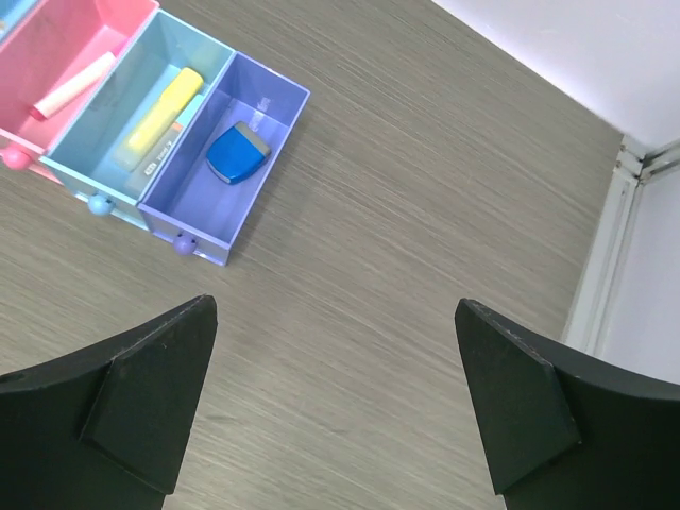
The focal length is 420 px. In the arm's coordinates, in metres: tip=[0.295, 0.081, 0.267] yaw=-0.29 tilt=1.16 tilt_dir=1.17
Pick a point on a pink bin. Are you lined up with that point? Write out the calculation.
Pink bin: pixel (65, 34)
Going straight down, the gripper lands at: (268, 345)
Error right in the picture ≈ -0.201 m
Error up in the picture ≈ 0.267 m
Picture right, in the arm's axes = (cos(yaw), sin(yaw)) = (cos(-0.29), sin(-0.29)) = (0.958, -0.286)
Picture up, in the arm's axes = (-sin(yaw), cos(yaw)) = (0.286, 0.958)
Move = error right × picture right + error up × picture up = -0.201 × (0.958, -0.286) + 0.267 × (0.286, 0.958) = (-0.116, 0.313) m
New position = tip + move = (0.295, 0.081) + (-0.116, 0.313) = (0.179, 0.394) m
Length of the move = √((-0.116)² + 0.313²) = 0.334 m
Lined up (within 0.02 m)? 0.334 ≥ 0.02, so no
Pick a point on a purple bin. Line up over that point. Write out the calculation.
Purple bin: pixel (197, 211)
Going straight down, the gripper lands at: (268, 345)
Error right in the picture ≈ -0.075 m
Error up in the picture ≈ 0.122 m
Picture right, in the arm's axes = (cos(yaw), sin(yaw)) = (cos(-0.29), sin(-0.29)) = (0.958, -0.286)
Picture up, in the arm's axes = (-sin(yaw), cos(yaw)) = (0.286, 0.958)
Move = error right × picture right + error up × picture up = -0.075 × (0.958, -0.286) + 0.122 × (0.286, 0.958) = (-0.037, 0.138) m
New position = tip + move = (0.295, 0.081) + (-0.037, 0.138) = (0.258, 0.219) m
Length of the move = √((-0.037)² + 0.138²) = 0.143 m
Lined up to begin with (within 0.02 m)? 0.143 ≥ 0.02, so no
